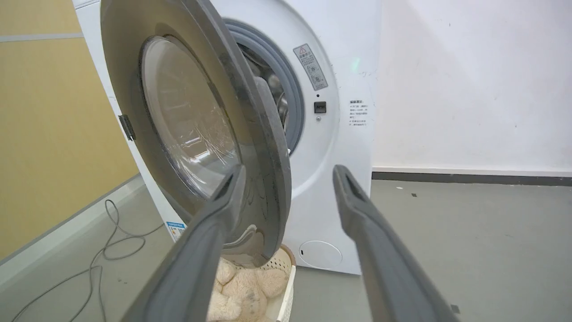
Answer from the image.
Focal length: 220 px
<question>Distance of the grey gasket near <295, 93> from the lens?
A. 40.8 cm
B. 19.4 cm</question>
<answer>A</answer>
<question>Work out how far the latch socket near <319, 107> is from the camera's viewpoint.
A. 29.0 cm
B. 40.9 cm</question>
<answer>B</answer>
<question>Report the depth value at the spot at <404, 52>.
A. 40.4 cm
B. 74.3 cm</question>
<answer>B</answer>
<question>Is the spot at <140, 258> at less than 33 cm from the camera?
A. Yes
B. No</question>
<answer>B</answer>
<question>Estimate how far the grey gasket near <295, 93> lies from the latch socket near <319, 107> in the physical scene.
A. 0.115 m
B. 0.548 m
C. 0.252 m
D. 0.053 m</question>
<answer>D</answer>
